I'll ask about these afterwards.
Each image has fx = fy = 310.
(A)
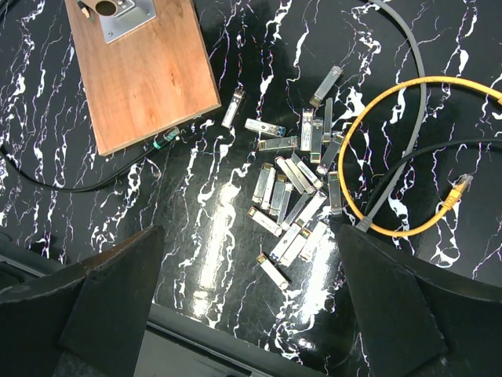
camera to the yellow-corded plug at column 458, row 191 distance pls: 0.344 m
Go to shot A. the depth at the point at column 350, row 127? 0.396 m
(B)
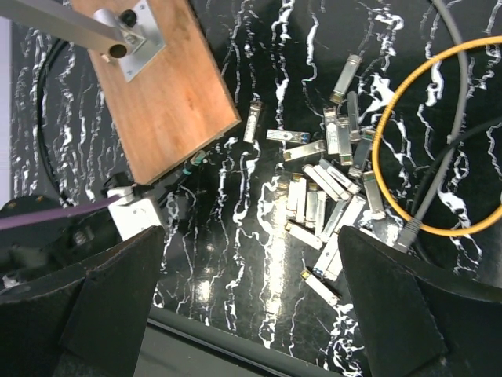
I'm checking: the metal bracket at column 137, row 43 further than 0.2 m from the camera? Yes
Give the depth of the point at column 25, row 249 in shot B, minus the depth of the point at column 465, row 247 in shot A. -0.080 m
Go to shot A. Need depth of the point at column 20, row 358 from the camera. 0.061 m
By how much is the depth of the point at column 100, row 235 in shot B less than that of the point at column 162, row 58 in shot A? 0.103 m
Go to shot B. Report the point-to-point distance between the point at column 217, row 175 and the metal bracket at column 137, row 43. 0.257 m
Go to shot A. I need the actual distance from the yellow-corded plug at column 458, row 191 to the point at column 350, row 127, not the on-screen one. 0.144 m
